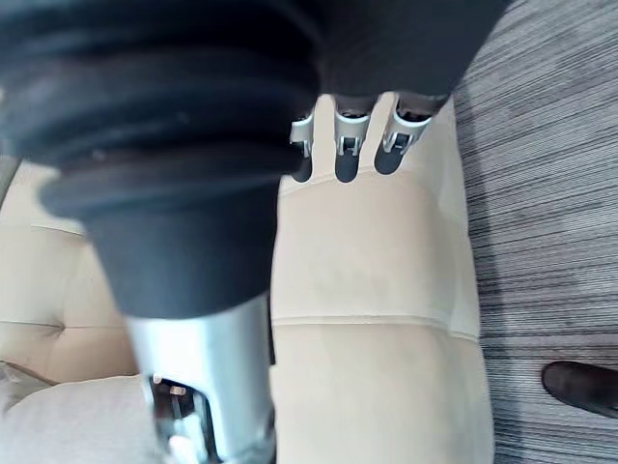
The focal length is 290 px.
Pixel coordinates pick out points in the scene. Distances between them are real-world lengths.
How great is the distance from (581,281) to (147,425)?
0.726 metres

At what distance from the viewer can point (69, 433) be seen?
0.394 m

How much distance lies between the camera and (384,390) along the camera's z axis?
0.294 m

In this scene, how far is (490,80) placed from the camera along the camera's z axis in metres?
0.716

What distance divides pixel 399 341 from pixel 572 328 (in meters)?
0.387

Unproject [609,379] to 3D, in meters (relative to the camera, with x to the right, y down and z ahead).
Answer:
(0.437, 0.194, 0.396)

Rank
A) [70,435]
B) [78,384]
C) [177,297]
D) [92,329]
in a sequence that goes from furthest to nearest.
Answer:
[92,329] → [78,384] → [70,435] → [177,297]

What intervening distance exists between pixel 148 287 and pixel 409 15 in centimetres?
7.5

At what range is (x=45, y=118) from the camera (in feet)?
0.158

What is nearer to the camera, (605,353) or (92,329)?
(605,353)

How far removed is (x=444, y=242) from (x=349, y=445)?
0.281 meters

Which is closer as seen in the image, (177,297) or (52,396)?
(177,297)

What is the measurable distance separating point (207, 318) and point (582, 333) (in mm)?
645

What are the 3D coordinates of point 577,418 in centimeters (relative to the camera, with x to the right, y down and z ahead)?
(43.6, 27.6, 44.3)

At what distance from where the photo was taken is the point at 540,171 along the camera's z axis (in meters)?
0.585

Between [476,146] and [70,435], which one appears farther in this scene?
[476,146]

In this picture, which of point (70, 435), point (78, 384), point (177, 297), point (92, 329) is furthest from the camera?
point (92, 329)

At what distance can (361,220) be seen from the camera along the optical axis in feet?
1.211

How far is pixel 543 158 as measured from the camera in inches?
23.20

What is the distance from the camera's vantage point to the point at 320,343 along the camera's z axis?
1.111 ft

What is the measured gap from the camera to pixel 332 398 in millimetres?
309

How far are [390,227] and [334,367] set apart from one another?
17.9 cm

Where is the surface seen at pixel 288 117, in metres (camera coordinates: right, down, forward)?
(-0.003, -0.026, 0.061)
